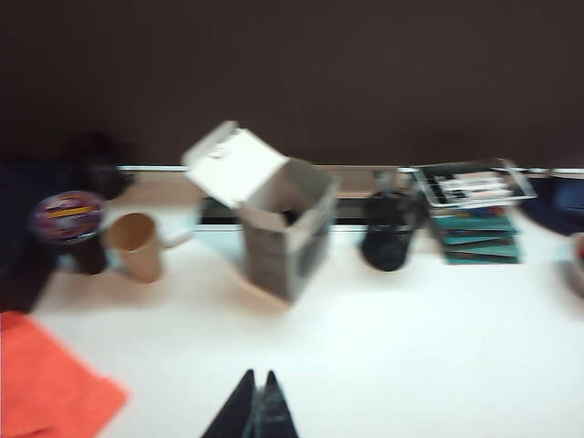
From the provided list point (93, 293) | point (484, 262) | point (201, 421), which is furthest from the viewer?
point (484, 262)

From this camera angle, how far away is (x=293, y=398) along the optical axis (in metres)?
0.530

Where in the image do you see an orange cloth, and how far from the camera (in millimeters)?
(46, 382), 530 millimeters

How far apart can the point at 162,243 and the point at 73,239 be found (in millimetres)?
147

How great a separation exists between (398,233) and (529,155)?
35.5cm

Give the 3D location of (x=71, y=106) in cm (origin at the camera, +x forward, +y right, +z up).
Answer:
(68.9, -37.7, 18.8)

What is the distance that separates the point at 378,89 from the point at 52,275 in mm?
592

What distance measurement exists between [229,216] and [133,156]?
0.711 ft

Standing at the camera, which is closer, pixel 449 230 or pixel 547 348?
pixel 547 348

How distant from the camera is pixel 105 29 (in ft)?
1.941

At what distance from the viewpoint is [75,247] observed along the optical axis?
57.2 centimetres

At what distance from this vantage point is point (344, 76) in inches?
25.62

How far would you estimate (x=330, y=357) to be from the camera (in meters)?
0.568

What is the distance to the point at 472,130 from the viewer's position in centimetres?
73.3

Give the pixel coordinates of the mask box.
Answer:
[284,219]

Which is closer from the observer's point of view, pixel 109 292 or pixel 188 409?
pixel 188 409

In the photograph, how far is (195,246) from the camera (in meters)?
0.695

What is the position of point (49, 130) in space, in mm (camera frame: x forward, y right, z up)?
(724, -435, 157)

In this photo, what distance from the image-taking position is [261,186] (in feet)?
1.840
